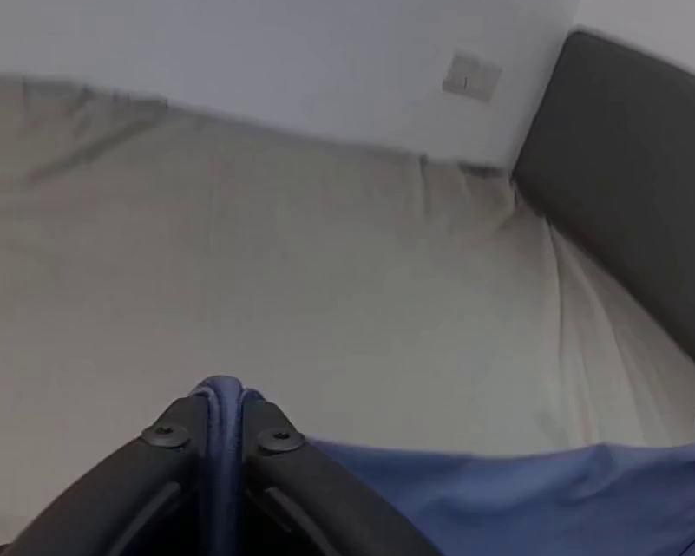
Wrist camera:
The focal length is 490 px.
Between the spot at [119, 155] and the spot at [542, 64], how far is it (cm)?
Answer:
About 120.0 cm
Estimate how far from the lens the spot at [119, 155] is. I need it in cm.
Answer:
About 78.2 cm
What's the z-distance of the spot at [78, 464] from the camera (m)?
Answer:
About 0.359 m
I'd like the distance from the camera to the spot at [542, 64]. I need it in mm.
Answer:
About 1318 mm
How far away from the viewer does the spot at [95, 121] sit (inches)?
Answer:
About 33.4 in
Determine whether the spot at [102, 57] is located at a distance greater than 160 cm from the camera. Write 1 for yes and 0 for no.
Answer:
0
